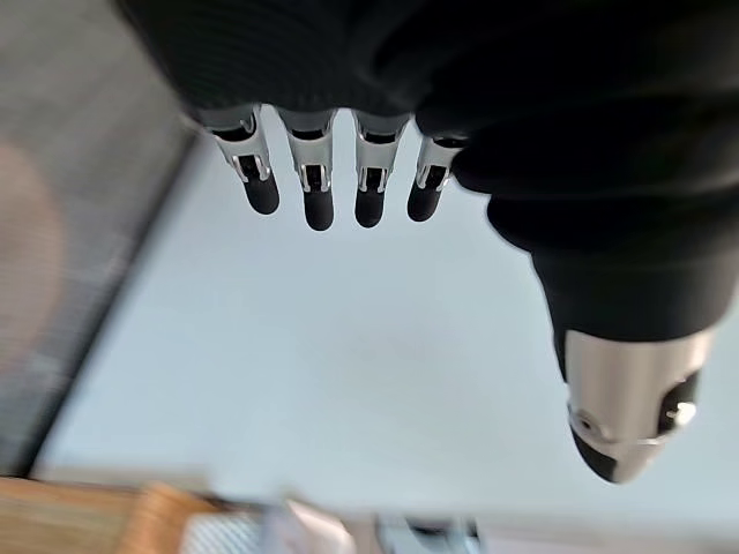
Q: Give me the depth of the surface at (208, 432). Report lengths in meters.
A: 0.582
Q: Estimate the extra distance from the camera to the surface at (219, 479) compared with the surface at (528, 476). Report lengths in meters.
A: 0.103
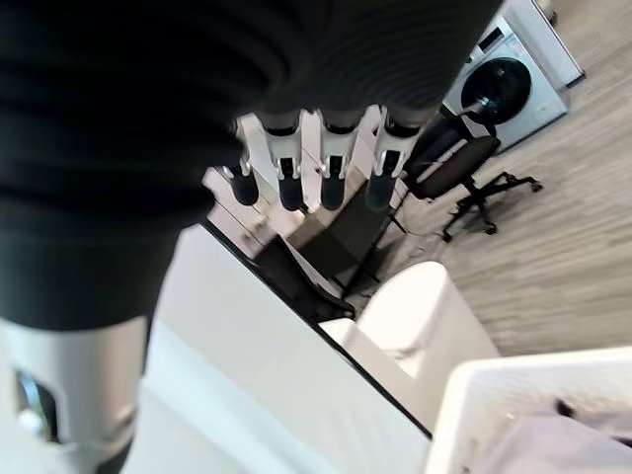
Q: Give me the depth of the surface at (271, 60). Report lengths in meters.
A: 0.053
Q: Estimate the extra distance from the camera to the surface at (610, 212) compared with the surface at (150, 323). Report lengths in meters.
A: 1.205
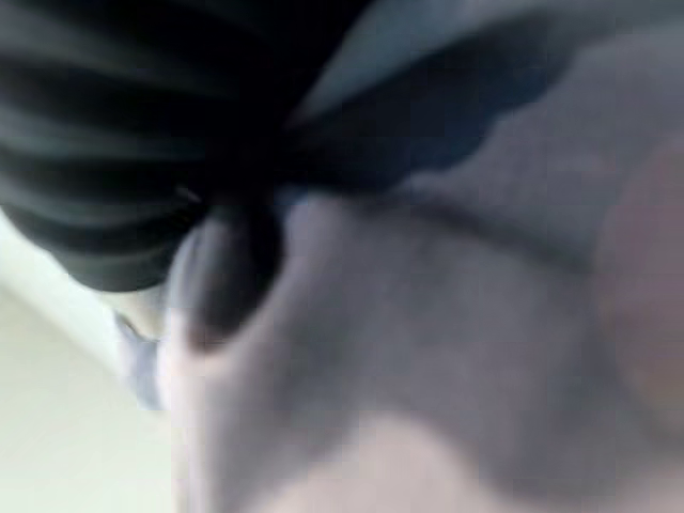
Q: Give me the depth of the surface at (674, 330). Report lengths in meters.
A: 0.064
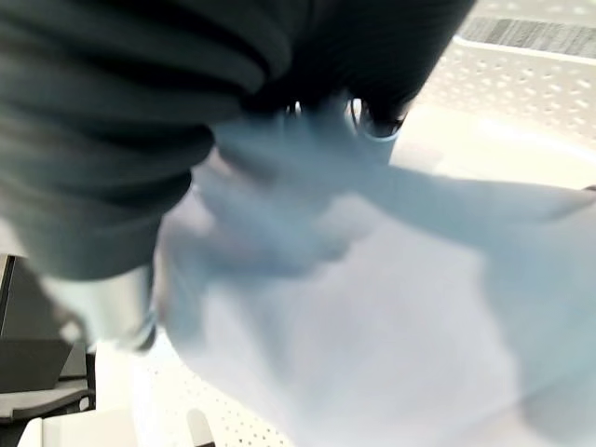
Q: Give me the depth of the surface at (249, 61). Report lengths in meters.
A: 0.059
